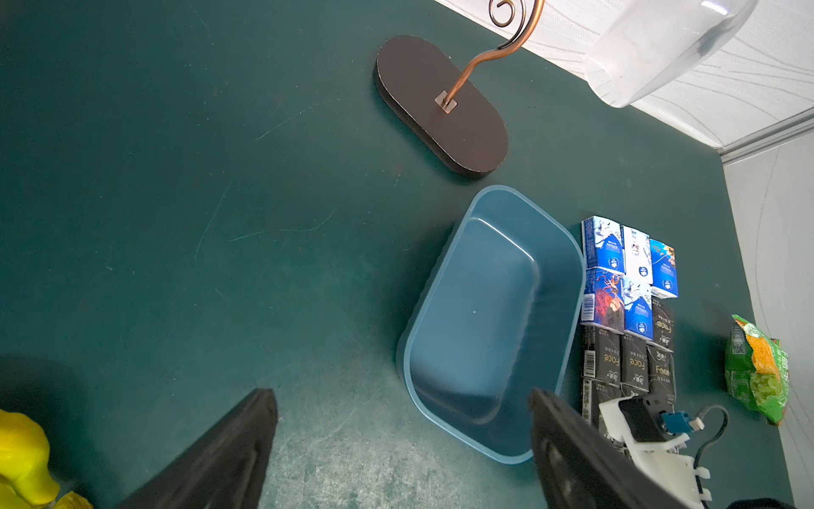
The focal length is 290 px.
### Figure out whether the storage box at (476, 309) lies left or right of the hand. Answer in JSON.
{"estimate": "right"}

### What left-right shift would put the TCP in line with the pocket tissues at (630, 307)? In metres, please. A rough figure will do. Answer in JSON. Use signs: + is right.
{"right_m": 0.31}

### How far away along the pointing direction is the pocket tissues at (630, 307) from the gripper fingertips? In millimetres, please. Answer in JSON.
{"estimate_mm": 254}

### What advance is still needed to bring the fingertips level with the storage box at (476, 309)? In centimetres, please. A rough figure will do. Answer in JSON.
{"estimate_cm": 21}

